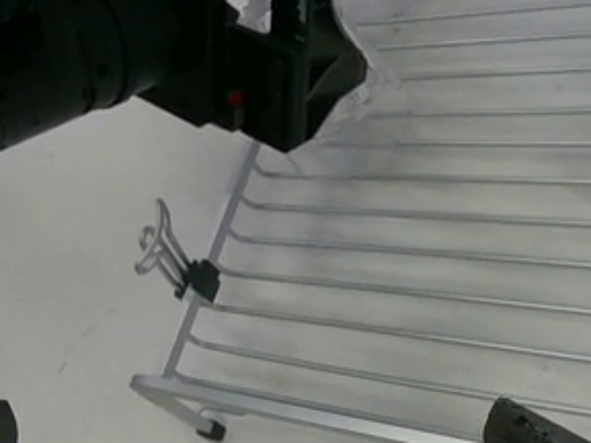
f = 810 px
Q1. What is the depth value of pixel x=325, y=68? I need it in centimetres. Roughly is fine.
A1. 39 centimetres

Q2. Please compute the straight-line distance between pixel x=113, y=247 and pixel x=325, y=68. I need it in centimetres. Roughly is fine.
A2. 29 centimetres

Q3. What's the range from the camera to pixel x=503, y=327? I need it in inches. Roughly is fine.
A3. 17 inches

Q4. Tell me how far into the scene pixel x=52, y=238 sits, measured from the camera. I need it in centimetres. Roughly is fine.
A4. 65 centimetres

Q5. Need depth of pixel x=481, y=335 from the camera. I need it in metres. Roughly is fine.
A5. 0.45 metres

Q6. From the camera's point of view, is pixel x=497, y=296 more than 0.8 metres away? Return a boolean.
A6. False

